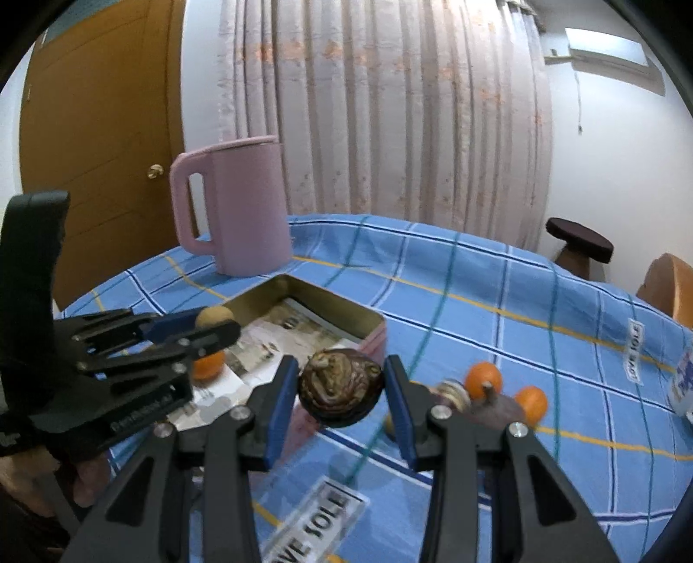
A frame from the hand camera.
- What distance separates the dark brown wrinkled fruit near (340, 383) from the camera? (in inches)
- 4.2 in
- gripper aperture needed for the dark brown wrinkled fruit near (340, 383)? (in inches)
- 1.4 in
